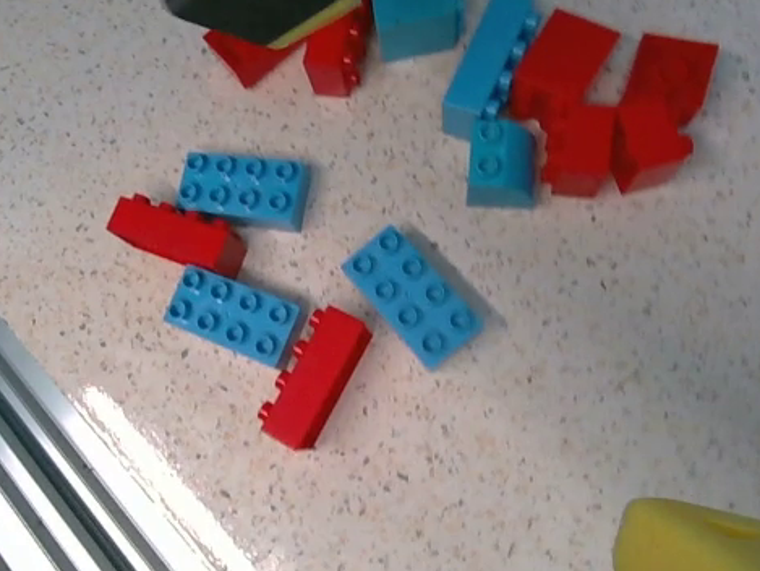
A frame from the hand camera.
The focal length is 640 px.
Say the depth of the blue brick near x=391, y=273. Report lengths in mm. 292 mm.
The red lego near x=311, y=386 closer than 90 mm to the fingertips? Nope.
Is the robot's tool lined up with the blue brick near x=391, y=273, allowing 40 mm of error? Nope.
